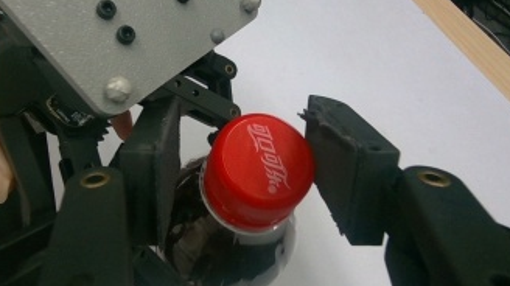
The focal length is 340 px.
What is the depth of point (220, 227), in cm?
12.6
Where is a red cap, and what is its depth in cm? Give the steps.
Pixel: (260, 162)
Edges: (211, 151), (303, 196)
Apparent size = sqrt((303 - 211)^2 + (196 - 151)^2) = 102 px
Actual size: about 3.1 cm
Depth = focal length * actual size / apparent size = 340 * 3.1 / 102 = 10.3 cm
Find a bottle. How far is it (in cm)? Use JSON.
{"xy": [243, 185], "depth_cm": 9.9}
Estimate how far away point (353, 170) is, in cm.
9.0
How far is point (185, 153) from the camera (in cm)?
30.8
